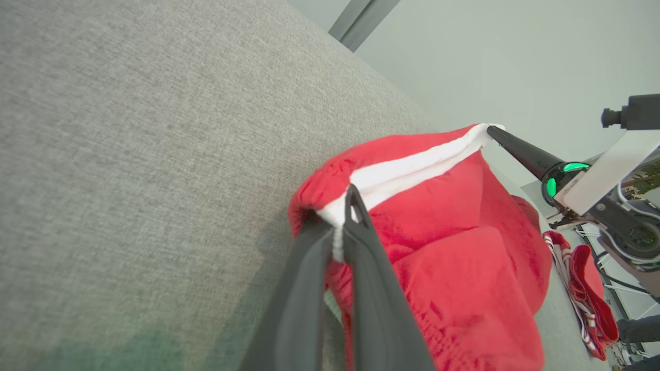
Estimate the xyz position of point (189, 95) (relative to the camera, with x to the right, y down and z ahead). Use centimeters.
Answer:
(-6.7, -3.9, 11.7)

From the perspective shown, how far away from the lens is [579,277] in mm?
340

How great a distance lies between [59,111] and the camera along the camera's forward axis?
0.08m

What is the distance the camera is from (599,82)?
0.64m

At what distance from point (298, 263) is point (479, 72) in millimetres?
729

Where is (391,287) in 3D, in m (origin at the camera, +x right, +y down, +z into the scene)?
(0.015, 0.028, 0.062)

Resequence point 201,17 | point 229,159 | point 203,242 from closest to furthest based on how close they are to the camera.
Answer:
point 203,242 → point 229,159 → point 201,17

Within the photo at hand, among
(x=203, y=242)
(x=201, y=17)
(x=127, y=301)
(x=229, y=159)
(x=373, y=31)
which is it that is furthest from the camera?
(x=373, y=31)

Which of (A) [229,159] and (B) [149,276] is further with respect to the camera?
(A) [229,159]

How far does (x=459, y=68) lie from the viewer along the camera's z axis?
0.61 meters

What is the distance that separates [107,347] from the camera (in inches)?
2.61

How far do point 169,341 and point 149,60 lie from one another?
117 millimetres

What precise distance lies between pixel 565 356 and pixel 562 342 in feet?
0.05

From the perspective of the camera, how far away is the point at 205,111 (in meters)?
0.12

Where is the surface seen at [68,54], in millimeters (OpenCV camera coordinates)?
(-104, -48, 92)

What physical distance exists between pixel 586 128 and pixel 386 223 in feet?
3.35

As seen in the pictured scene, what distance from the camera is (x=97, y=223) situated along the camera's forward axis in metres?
0.08

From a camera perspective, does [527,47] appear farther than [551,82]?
No

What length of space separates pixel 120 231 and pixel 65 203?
0.059 ft

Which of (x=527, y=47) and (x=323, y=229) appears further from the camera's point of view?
(x=527, y=47)

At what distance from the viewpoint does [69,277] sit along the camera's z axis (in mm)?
67

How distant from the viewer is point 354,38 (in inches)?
21.88

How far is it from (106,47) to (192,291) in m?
0.11
